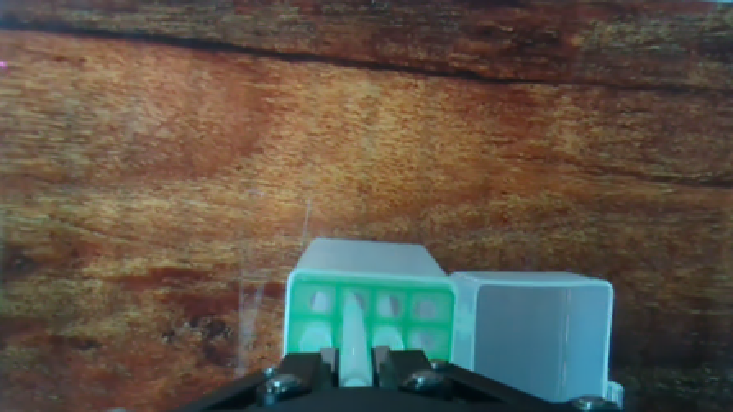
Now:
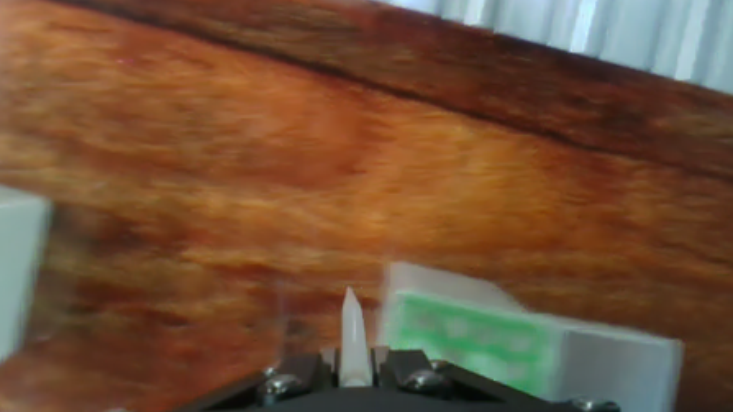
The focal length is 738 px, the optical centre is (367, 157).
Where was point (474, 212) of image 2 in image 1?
[392, 172]
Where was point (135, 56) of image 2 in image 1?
out of view
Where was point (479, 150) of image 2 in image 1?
[387, 103]
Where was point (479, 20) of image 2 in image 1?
out of view
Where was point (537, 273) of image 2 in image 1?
[470, 226]
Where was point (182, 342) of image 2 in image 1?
[101, 364]
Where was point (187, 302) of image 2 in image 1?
[98, 320]
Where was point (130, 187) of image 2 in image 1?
[15, 207]
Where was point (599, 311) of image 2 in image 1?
[544, 255]
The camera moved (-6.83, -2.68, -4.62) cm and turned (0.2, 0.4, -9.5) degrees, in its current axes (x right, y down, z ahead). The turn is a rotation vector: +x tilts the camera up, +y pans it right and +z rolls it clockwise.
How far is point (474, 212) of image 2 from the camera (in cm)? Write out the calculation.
Match in image 1: (392, 172)
Lens distortion: small
Corrected for the turn = (392, 172) rotated by (-0.2, -0.4, 9.5) degrees = (384, 178)
Disparity in x = 384 − 474 = -90 px
Pixels from centre = 384 − 367 = 17 px
Depth = (focal length × move right − pixels from centre × move ahead) / disparity = (738 × (-6.83) − 17 × (-4.62)) / (-90) = (-5040.54 − (-78.54)) / (-90) = -4962 / (-90) = 55.1 cm
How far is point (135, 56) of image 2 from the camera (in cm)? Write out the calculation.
Match in image 1: out of view, so can't triangulate
Depth ≈ 54.2 cm
